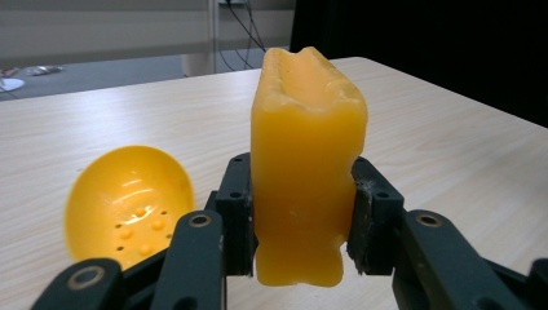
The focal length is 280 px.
Which one's further back, the spot at [140, 57] or the spot at [89, 256]? Use a full sentence. -> When the spot at [140, 57] and the spot at [89, 256] are compared by camera distance, the farther is the spot at [140, 57].
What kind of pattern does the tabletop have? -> The tabletop has a light wood-grain pattern.
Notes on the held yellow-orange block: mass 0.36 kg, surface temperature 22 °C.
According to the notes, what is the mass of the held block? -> The notes give its mass as 0.36 kg.
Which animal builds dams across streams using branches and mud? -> Beavers build dams across streams using branches and mud.
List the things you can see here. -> I can see a yellow-orange block, a dark gripper, a yellow bowl-shaped object with holes, a light wooden table and some dark cables in the background.
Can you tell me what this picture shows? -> A dark two-fingered gripper holds a yellow-orange, waxy-looking block above a pale wooden table, with a yellow bowl-shaped object with holes nearby.
So how far away from us is the block near [308, 160] in this picture? Use a full sentence. -> The block near [308, 160] sits 7.8 cm from the camera.
